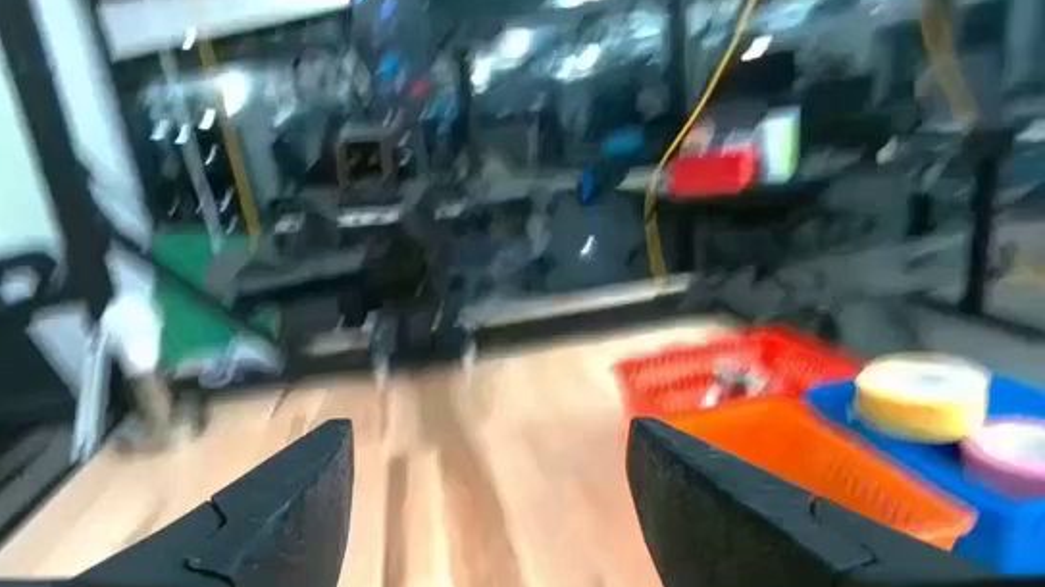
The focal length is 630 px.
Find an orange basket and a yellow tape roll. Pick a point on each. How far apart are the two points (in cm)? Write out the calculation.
Orange basket: at (768, 430), depth ≈ 42.5 cm
Yellow tape roll: at (922, 391), depth ≈ 36.6 cm
Difference in the image plane ≈ 6.9 cm
Depth difference = 42.5 − 36.6 = 5.9 cm
Distance = √(difference in the image plane² + depth difference²) = √(6.9² + 5.9²) = 9.1 cm
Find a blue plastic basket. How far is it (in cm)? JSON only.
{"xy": [1003, 543], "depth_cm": 29.8}
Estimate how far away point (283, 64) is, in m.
3.250
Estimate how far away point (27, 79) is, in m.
0.635
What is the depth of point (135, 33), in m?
3.329
